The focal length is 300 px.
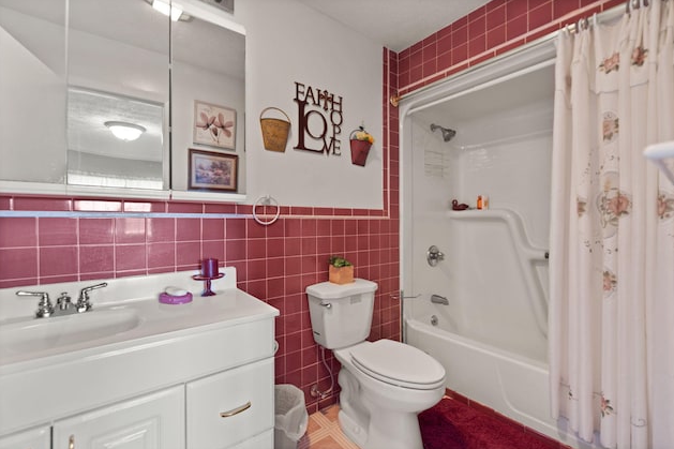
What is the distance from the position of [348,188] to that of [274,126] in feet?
1.99

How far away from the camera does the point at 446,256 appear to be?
2.46 metres

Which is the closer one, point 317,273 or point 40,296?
point 40,296

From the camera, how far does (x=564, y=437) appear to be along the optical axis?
140cm

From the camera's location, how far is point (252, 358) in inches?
41.0

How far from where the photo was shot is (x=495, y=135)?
2.38 meters

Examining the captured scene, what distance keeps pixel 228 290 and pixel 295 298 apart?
393mm

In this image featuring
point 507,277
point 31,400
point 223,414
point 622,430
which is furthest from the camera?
point 507,277

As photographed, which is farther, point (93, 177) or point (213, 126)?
point (213, 126)

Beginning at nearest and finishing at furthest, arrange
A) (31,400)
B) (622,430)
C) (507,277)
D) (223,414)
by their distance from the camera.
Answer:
(31,400) → (223,414) → (622,430) → (507,277)

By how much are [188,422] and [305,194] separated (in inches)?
45.4

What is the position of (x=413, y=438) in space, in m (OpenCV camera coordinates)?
(0.34, 0.97, 1.35)

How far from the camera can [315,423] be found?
5.42 feet

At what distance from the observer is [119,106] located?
3.83ft

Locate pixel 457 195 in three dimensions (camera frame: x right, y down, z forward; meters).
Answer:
(1.05, -0.25, 2.61)

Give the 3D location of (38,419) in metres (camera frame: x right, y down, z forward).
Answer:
(-0.72, 0.47, 0.72)

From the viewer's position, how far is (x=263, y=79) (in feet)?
5.12

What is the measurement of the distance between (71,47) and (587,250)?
2.16 metres

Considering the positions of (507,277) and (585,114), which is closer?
(585,114)

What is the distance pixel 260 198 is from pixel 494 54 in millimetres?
1520

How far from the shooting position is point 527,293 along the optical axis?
84.9 inches

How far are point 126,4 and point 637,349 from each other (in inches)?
93.8

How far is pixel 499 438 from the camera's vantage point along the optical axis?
1.50 metres
